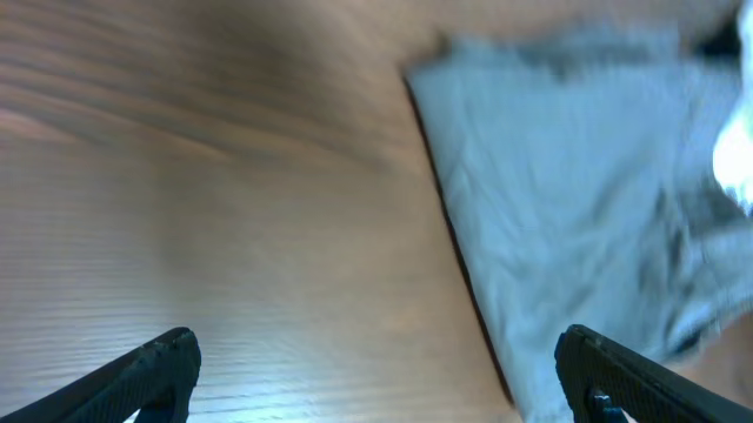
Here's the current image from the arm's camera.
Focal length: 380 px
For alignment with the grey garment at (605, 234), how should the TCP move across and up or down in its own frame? 202 mm to the right and 95 mm down
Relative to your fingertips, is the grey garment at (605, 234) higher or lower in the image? higher
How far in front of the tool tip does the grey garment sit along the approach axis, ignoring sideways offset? 226 mm
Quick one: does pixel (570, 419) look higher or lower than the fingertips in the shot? lower
